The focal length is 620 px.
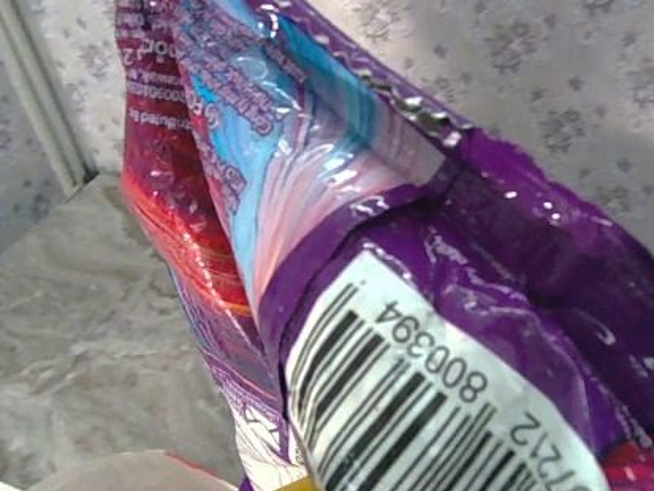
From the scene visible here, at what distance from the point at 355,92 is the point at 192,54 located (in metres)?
0.024

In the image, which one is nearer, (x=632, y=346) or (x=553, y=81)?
(x=632, y=346)

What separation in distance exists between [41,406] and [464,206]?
64.8 cm

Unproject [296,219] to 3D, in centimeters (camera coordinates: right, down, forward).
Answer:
(-0.3, -0.3, 6.7)

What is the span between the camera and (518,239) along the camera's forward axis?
6.1 cm

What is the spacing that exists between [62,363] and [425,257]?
2.180 feet

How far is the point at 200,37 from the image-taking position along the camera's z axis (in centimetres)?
8.1

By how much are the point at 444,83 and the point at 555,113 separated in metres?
0.100

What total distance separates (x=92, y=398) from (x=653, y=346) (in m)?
0.641

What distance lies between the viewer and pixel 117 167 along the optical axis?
0.862 metres

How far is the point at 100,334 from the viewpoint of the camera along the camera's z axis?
67.6 cm

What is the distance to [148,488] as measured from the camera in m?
0.335

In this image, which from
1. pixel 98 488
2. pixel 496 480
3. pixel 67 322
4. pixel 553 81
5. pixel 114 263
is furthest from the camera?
pixel 114 263

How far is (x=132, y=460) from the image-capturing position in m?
0.314

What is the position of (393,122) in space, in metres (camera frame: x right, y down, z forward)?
(0.007, -0.014, 0.068)

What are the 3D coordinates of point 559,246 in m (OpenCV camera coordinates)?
(0.023, 0.000, 0.059)

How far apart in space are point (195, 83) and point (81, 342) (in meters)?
0.647

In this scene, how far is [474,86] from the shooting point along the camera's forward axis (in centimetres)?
52.8

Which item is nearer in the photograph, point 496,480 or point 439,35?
point 496,480

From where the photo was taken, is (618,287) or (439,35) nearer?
(618,287)

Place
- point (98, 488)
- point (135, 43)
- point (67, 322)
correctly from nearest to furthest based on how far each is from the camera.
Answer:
point (135, 43) → point (98, 488) → point (67, 322)

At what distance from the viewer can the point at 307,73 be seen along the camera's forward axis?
0.074 meters

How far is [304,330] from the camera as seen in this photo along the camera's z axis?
63mm
